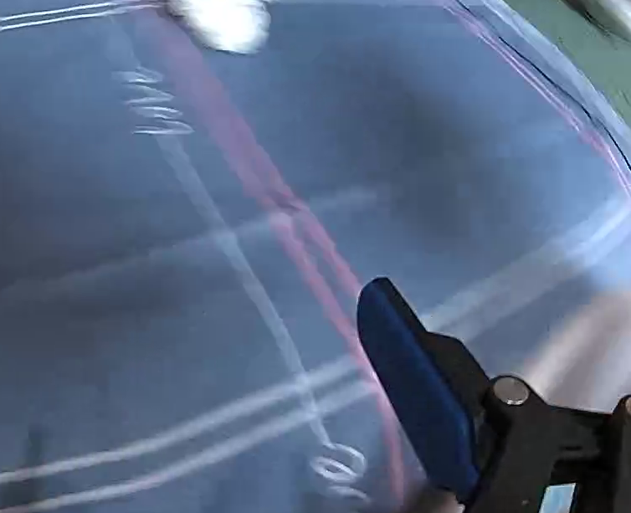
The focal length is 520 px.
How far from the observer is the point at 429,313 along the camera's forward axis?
249mm

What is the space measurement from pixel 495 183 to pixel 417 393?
0.871 ft

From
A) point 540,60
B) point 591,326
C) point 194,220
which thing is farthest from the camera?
point 540,60

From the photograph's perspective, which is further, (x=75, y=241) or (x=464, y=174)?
(x=464, y=174)

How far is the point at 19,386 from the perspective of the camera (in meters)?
0.163

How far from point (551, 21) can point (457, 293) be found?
53.4cm

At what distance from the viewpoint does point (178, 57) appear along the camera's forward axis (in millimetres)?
306

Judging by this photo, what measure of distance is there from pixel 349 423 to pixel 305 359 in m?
0.033

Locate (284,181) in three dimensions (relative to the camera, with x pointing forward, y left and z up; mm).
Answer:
(269, 16, 40)

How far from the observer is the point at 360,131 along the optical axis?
12.39 inches

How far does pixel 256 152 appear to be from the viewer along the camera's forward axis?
275 millimetres

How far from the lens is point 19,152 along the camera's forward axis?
221 mm

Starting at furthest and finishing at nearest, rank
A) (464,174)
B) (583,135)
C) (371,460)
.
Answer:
(583,135) > (464,174) > (371,460)

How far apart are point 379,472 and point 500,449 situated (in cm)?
14.0

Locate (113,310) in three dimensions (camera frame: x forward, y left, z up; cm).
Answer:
(19.5, 7.9, -2.3)

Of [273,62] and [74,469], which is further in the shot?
[273,62]

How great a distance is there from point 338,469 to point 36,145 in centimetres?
21.0

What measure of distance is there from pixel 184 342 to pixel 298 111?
169mm

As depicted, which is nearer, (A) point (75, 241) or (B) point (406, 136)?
(A) point (75, 241)

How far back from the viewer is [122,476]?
0.529 feet

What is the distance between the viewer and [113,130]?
0.251 metres

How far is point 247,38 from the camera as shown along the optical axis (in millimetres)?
330

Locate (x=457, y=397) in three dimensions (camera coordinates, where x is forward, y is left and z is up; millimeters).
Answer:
(83, -25, -24)
